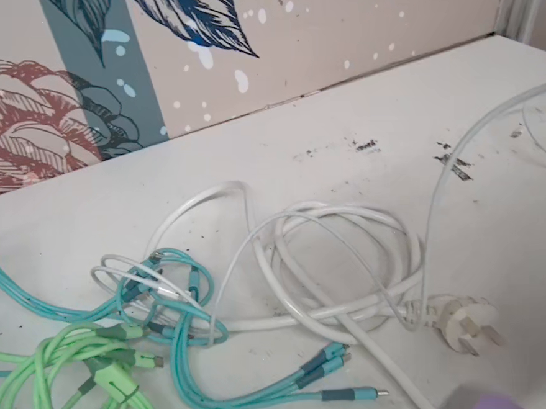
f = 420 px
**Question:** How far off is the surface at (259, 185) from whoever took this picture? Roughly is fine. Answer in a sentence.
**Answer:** Measured from the camera, the surface at (259, 185) is 43 cm away.

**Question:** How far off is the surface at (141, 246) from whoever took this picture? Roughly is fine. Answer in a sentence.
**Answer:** Measured from the camera, the surface at (141, 246) is 37 cm away.

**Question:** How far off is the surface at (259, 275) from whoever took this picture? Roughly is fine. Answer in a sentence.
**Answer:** Measured from the camera, the surface at (259, 275) is 33 cm away.

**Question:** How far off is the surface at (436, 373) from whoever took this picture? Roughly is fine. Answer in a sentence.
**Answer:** Measured from the camera, the surface at (436, 373) is 25 cm away.

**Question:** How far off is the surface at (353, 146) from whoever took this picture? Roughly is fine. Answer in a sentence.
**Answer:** Measured from the camera, the surface at (353, 146) is 47 cm away.

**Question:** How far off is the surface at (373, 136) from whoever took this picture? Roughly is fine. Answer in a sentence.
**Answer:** Measured from the camera, the surface at (373, 136) is 48 cm away.

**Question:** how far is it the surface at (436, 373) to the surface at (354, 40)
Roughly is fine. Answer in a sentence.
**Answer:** Going straight from the surface at (436, 373) to the surface at (354, 40) covers 49 cm.

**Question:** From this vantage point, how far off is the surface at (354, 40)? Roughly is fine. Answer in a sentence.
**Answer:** The camera sees the surface at (354, 40) at a depth of 63 cm.

